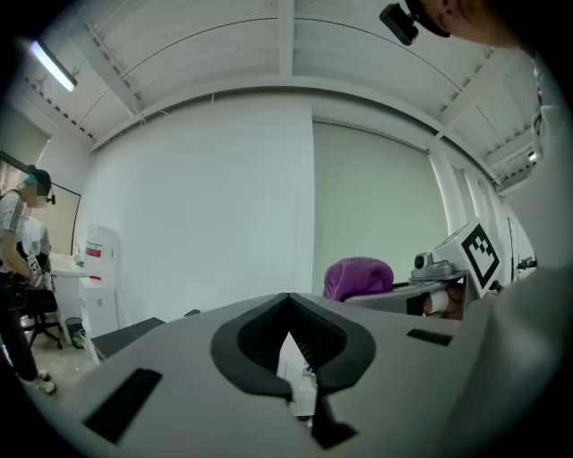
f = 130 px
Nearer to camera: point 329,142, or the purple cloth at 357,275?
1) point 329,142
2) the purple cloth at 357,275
2)
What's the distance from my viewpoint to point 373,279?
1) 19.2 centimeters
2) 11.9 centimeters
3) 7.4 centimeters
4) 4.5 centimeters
2)
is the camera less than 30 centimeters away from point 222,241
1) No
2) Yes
1)
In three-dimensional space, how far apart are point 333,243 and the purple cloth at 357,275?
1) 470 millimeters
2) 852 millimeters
2)
